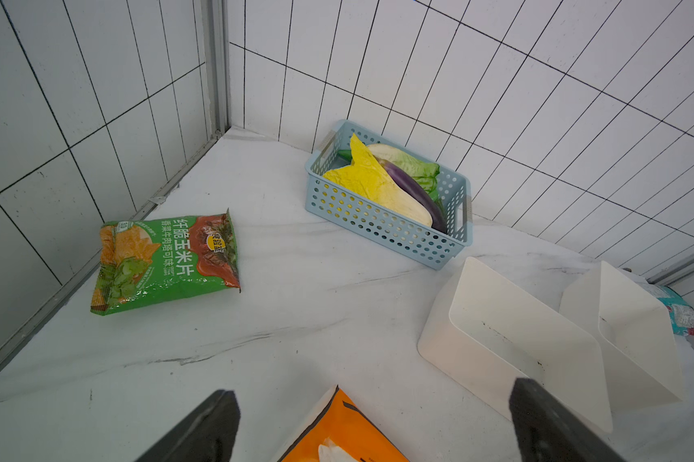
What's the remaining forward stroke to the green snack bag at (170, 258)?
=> 0.210 m ahead.
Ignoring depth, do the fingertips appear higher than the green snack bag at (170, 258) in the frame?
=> No.
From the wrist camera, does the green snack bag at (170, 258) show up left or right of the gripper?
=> Left, no doubt.
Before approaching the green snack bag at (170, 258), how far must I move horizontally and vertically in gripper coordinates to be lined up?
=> Shift 0.215 m to the left and 0.067 m down.
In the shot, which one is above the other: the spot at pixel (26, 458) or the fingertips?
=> The fingertips appear above the spot at pixel (26, 458) in the shot.
